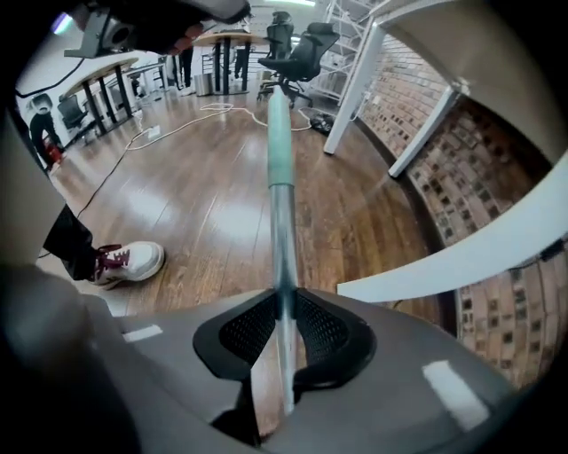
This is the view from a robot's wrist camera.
The distance from the camera to the spot at column 385, row 243 is 17.9 in.
The distance from the camera to the spot at column 202, row 285 is 11.1 in.
The distance from the camera to the spot at column 315, row 197 is 19.6 in.
The distance from the camera to the spot at column 250, row 106 is 37.3 in.
